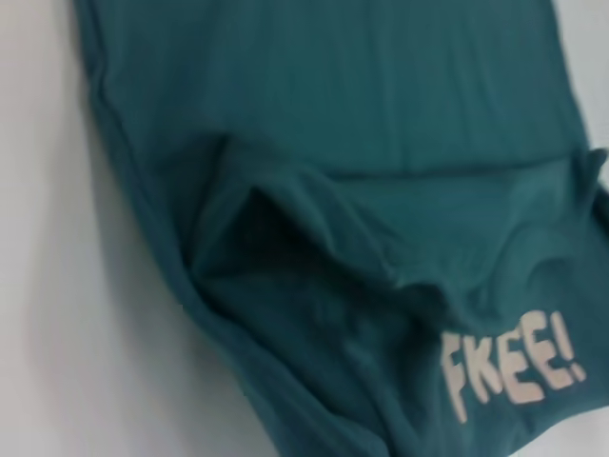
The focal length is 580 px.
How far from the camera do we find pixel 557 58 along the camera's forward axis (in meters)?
0.56

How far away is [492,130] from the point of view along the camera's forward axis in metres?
0.44

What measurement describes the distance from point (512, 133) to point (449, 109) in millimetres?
85

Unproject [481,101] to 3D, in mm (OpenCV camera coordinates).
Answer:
(137, -98, 436)

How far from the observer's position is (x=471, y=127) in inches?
16.51

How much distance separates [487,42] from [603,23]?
0.39 m

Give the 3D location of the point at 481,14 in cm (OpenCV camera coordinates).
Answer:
(14.4, -17.2, 46.2)

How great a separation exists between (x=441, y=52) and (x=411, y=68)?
0.04 m

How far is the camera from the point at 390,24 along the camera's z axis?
0.37 metres

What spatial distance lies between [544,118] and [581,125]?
0.275 feet

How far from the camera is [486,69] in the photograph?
45.1 centimetres

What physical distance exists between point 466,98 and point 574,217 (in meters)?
0.15

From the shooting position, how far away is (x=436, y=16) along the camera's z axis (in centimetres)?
41.1

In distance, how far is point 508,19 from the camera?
1.631 ft

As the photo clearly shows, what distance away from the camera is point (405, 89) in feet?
1.22

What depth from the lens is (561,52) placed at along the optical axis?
1.858 ft

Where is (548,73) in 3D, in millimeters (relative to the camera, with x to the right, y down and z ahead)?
(229, -145, 535)

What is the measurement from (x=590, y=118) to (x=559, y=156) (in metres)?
0.14
